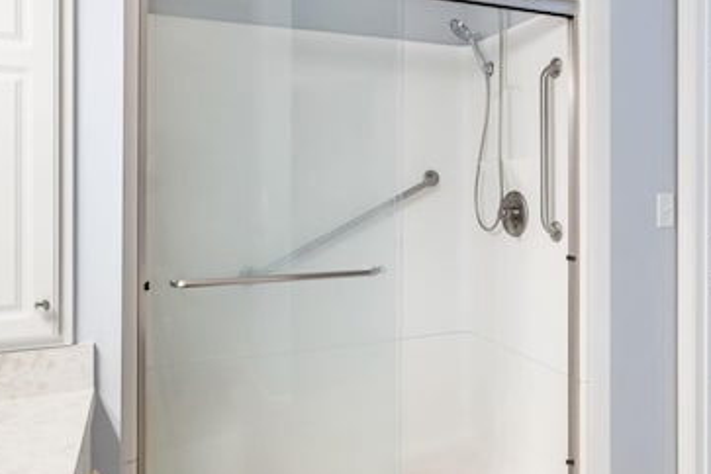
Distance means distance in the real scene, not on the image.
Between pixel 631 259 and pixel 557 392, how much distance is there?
58cm

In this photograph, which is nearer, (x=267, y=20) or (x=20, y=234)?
(x=20, y=234)

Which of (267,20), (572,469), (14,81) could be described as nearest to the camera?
(14,81)

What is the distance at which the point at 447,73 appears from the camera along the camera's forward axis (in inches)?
101

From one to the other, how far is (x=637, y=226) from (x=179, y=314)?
1.49m

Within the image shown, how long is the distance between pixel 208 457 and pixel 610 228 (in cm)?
143

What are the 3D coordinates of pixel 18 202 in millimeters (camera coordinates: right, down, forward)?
(-741, -81, 1494)

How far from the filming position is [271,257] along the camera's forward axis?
6.41 ft

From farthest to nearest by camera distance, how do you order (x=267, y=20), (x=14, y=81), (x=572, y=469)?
(x=572, y=469), (x=267, y=20), (x=14, y=81)

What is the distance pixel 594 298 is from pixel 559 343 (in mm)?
258

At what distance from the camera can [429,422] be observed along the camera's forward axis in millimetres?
2578

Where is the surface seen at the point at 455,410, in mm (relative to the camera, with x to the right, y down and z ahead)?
(425, 720, 2658)

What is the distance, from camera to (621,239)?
2.04m

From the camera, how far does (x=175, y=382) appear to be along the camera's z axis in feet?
6.09

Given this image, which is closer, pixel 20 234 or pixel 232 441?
pixel 20 234

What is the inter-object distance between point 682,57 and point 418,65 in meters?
0.95

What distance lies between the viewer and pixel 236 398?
76.9 inches

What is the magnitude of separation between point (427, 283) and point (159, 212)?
1.26m

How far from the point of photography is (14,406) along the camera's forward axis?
1.48 m

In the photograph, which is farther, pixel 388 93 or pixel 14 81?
pixel 388 93

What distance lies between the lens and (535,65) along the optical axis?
2314 millimetres

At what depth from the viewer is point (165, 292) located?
1818mm

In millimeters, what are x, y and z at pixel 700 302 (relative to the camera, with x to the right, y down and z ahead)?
(1188, 227, 2075)
